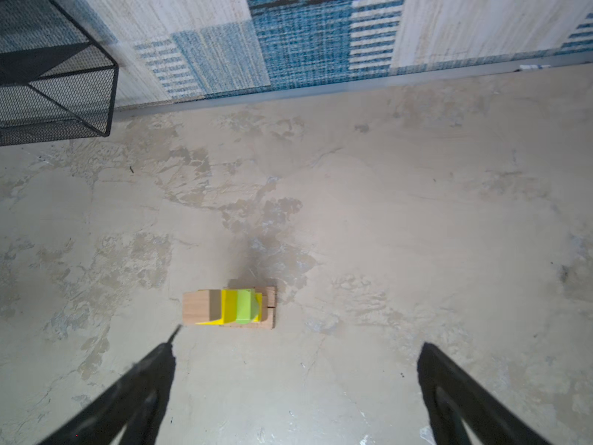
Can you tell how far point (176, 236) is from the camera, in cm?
40.2 centimetres or so.
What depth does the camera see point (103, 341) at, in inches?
Depth: 14.8 inches.
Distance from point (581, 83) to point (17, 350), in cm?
roughly 93.6 centimetres
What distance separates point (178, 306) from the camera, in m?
The depth is 0.373 metres.
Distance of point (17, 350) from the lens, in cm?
Around 39.5 centimetres.
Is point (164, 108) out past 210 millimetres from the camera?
yep
